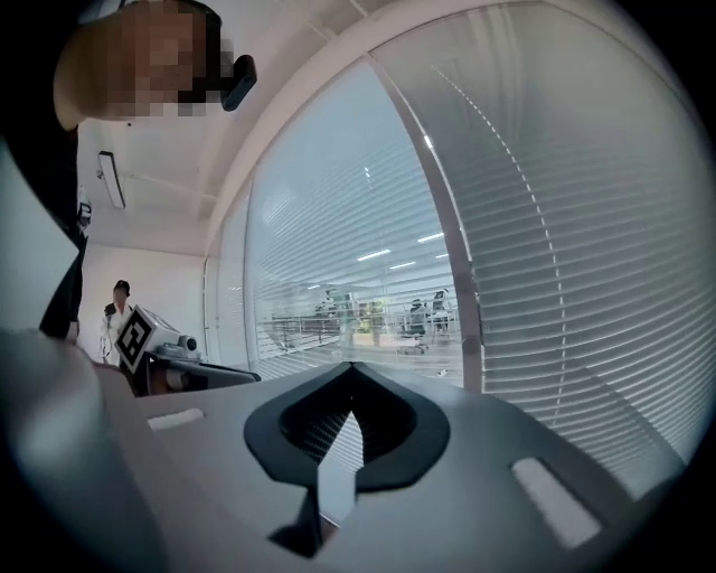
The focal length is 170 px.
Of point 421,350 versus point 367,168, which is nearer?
point 421,350

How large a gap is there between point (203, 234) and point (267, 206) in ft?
11.071

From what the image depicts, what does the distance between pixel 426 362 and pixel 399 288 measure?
6.80 inches

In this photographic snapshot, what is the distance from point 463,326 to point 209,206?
4.131 meters

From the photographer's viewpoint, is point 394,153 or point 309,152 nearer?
point 394,153

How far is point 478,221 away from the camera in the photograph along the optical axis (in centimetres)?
27.3

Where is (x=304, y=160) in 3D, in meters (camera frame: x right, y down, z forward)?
(-0.235, -0.551, 0.655)

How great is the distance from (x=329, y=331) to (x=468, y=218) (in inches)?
18.02

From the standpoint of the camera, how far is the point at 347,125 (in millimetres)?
512

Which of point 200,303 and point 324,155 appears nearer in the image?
point 324,155

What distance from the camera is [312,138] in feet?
2.108

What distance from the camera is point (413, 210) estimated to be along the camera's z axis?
0.363 meters

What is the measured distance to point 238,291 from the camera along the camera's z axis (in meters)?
1.014

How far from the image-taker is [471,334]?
10.58 inches

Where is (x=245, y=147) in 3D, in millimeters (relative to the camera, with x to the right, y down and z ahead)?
(-1422, -1727, 1591)

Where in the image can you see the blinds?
(582, 256)

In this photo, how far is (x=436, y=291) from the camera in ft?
1.066

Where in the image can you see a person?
[115, 315]

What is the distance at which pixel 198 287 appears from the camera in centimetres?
256.8
